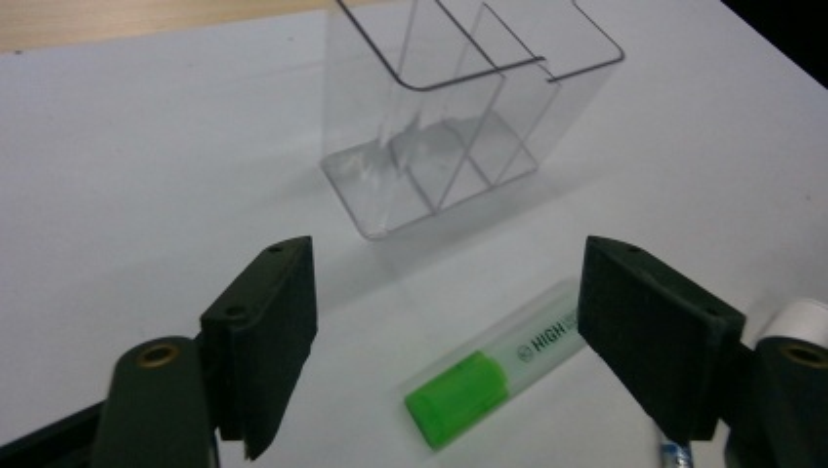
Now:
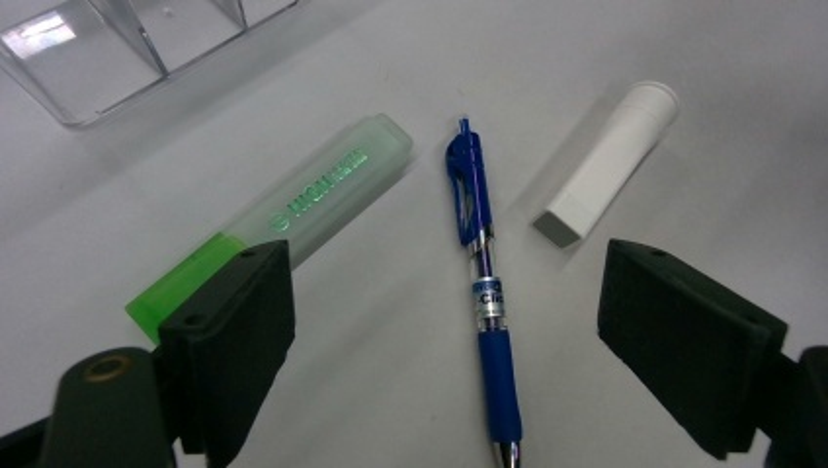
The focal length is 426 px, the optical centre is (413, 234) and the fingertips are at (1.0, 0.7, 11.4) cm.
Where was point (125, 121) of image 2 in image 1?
[402, 240]
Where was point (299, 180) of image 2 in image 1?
[540, 321]
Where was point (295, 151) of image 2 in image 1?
[523, 291]
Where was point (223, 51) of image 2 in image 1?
[474, 201]
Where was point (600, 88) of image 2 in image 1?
[757, 290]
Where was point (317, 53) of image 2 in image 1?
[541, 215]
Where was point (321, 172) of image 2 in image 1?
[556, 318]
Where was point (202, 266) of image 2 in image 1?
[470, 379]
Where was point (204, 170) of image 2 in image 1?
[456, 292]
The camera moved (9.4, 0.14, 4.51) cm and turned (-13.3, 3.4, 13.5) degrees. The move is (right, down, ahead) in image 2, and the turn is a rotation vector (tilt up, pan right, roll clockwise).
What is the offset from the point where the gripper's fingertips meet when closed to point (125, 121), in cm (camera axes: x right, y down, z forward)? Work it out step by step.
Match in image 1: (402, 240)
Lens distortion: small
Corrected for the turn = (402, 240) rotated by (13.3, -3.4, -13.5) degrees = (366, 146)
Disparity in x = 366 − 125 = 241 px
Pixels from centre = 366 − 413 = -47 px
Depth = (focal length × move right − pixels from centre × move ahead) ÷ disparity = (426 × 9.4 − (-47) × 4.51) ÷ 241 = (4004.4 − (-211.97)) ÷ 241 = 4216.37 ÷ 241 = 17.5 cm
Right of the camera ≈ -12.0 cm
Down from the camera ≈ -4.7 cm
Offset = (right, down, depth) − fingertips = (-12.0, -4.7, 17.5) − (1.0, 0.7, 11.4) = (-13.0, -5.4, 6.1) cm
Would the fingertips close on that exact spot? no
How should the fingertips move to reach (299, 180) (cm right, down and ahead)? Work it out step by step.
Match in image 1: (540, 321)
Lens distortion: small
Corrected for the turn = (540, 321) rotated by (13.3, -3.4, -13.5) degrees = (516, 193)
Disparity in x = 516 − 299 = 217 px
Pixels from centre = 516 − 413 = 103 px
Depth = (focal length × move right − pixels from centre × move ahead) ÷ disparity = (426 × 9.4 − 103 × 4.51) ÷ 217 = (4004.4 − 464.53) ÷ 217 = 3539.87 ÷ 217 = 16.3 cm
Right of the camera = (x − centre x) × depth ÷ focal length = (299 − 413) × 16.3 ÷ 426 = -4.4 cm
Down from the camera = (y − centre y) × depth ÷ focal length = (180 − 234) × 16.3 ÷ 426 = -2.1 cm
Offset = (right, down, depth) − fingertips = (-4.4, -2.1, 16.3) − (1.0, 0.7, 11.4) = (-5.4, -2.8, 4.9) cm
Would the fingertips close on that exact spot? no
